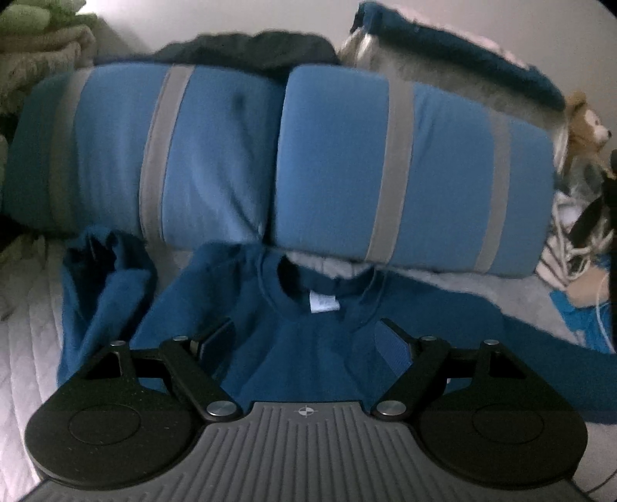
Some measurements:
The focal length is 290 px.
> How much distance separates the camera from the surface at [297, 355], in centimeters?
about 29.4 cm
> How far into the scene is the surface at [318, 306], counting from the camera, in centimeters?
about 35.9 cm
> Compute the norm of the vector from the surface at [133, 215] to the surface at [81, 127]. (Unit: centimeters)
about 19.1 cm
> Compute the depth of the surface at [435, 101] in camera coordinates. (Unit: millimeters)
about 393 mm
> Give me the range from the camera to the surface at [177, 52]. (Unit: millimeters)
about 355 mm
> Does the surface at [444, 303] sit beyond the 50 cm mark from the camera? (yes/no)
no
